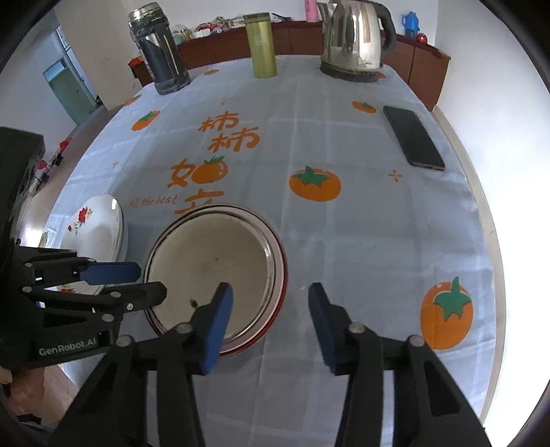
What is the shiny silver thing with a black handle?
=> A kettle.
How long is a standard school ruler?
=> A standard school ruler is about 30 centimetres long.
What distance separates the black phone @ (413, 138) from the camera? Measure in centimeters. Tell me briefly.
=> Estimated at 26.5 cm.
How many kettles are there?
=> There is one kettle.
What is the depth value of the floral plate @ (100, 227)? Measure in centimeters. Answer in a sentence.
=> I'd estimate 25.6 cm.
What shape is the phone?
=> The phone is a rectangle with rounded corners.
